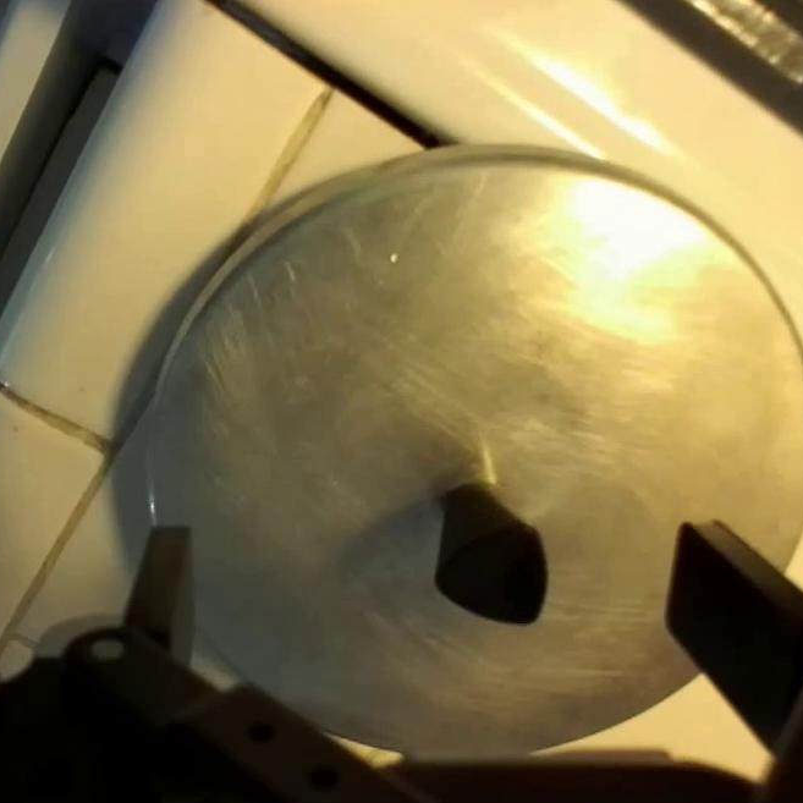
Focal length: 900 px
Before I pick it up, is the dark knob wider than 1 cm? Yes.
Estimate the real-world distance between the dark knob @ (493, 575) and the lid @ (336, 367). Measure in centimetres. My estimate is 5.6 cm.
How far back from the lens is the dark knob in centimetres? The depth is 17.4 cm.
